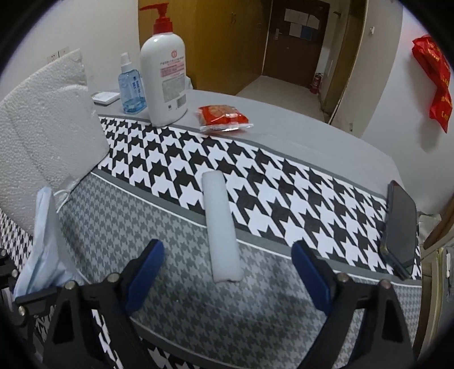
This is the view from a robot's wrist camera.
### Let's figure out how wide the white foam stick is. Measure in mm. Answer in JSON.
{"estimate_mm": 22}

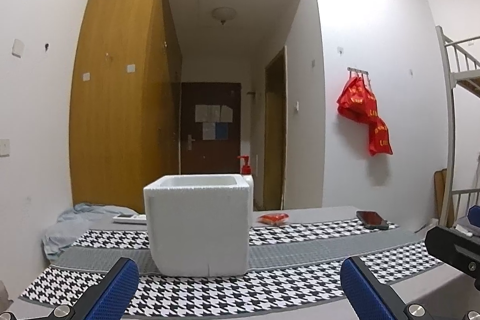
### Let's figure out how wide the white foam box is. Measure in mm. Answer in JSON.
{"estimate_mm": 170}

